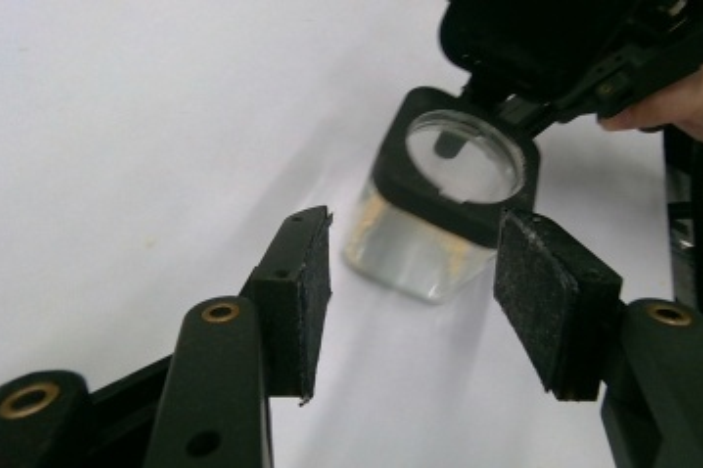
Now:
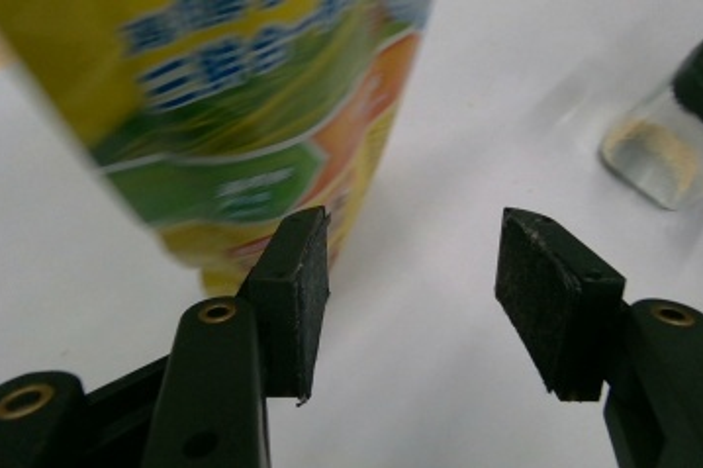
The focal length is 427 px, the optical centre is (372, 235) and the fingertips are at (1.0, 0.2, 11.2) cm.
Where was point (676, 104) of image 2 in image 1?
[387, 202]
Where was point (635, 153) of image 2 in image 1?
[386, 247]
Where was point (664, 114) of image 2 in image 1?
[385, 211]
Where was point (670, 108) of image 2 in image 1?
[385, 206]
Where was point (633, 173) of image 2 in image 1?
[389, 271]
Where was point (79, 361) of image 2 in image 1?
out of view
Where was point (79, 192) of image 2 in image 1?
out of view
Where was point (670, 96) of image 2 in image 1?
[378, 195]
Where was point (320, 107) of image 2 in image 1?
out of view
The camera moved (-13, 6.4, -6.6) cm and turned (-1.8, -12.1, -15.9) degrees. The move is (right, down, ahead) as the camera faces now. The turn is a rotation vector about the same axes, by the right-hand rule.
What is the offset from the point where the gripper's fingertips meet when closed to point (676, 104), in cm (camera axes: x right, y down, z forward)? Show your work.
Match in image 1: (387, 202)
Lens distortion: small
Corrected for the turn = (387, 202) rotated by (1.8, 12.1, 15.9) degrees = (489, 206)
Parallax in x = 489 − 676 = -187 px
Pixels from centre = 489 − 372 = 117 px
Depth = (focal length × move right − pixels from centre × move ahead) ÷ parallax = (427 × (-13) − 117 × (-6.6)) ÷ (-187) = (-5551 − (-772.2)) ÷ (-187) = -4778.8 ÷ (-187) = 25.6 cm
Right of the camera ≈ 18.5 cm
Down from the camera ≈ -7.9 cm
Offset = (right, down, depth) − fingertips = (18.5, -7.9, 25.6) − (1.0, 0.2, 11.2) = (17.5, -8.1, 14.4) cm
Between the fingers? no
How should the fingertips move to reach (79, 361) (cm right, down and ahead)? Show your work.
Match in image 1: out of view, so can't triangulate
Depth by eye ≈ 18.2 cm
Right of the camera = (x − centre x) × depth ÷ focal length = (79 − 372) × 18.2 ÷ 427 = -12.5 cm
Down from the camera = (y − centre y) × depth ÷ focal length = (361 − 235) × 18.2 ÷ 427 = 5.4 cm
Offset = (right, down, depth) − fingertips = (-12.5, 5.4, 18.2) − (1.0, 0.2, 11.2) = (-13.5, 5.2, 7.0) cm
Between the fingers? no
